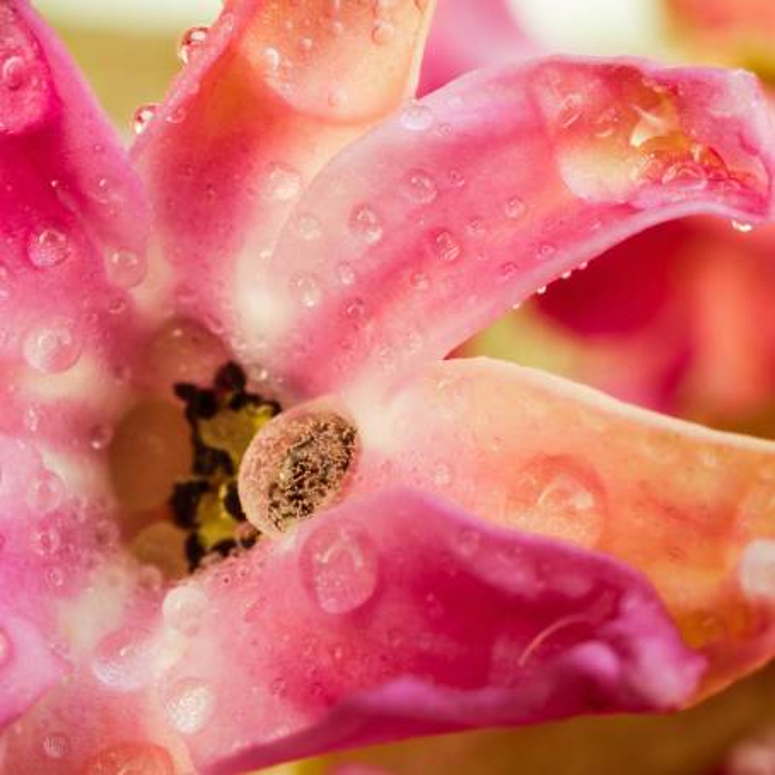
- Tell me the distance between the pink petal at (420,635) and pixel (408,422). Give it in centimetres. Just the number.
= 1
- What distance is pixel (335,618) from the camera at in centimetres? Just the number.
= 6
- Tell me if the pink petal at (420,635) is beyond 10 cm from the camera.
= No.
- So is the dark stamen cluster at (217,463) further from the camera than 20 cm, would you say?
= No.
